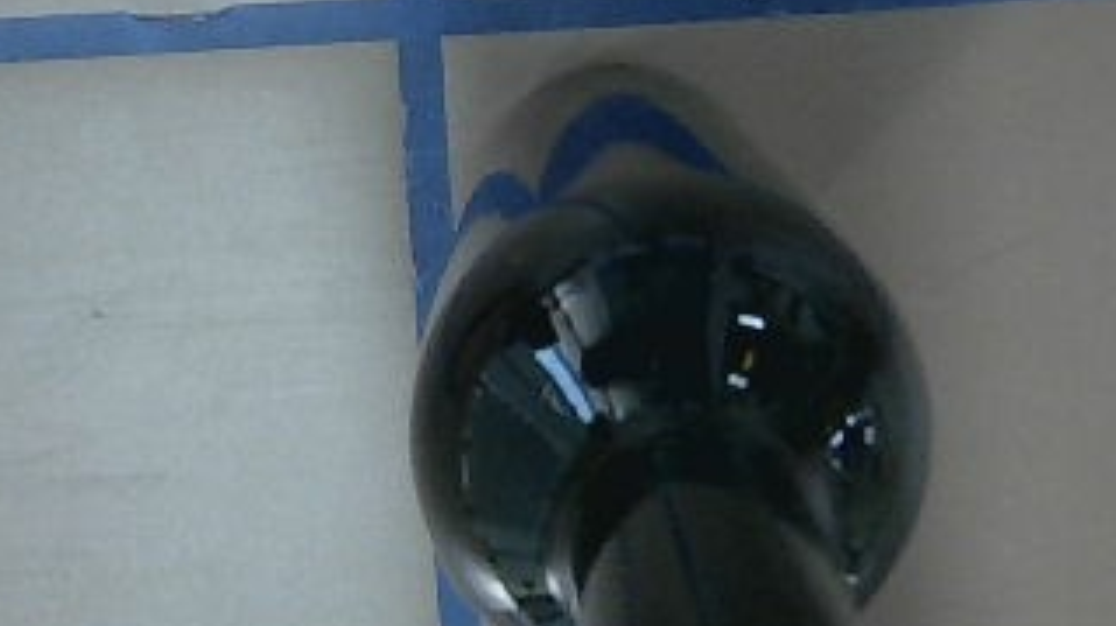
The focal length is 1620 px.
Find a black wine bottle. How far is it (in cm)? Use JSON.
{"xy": [673, 393], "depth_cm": 20.1}
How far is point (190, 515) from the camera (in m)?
0.386
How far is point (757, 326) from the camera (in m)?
0.209
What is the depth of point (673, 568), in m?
0.159
